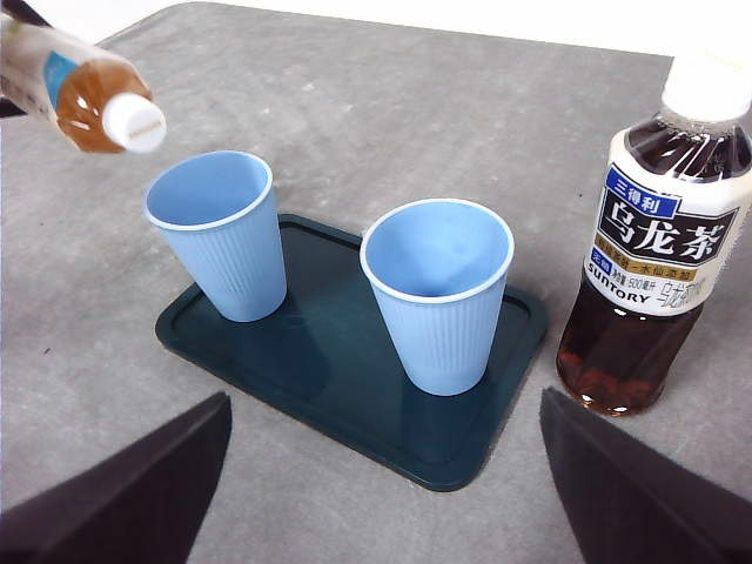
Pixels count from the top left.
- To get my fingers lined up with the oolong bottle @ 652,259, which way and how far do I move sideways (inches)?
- 4.6 inches to the right.
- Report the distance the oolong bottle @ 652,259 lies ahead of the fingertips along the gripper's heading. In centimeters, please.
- 11.6 centimeters.
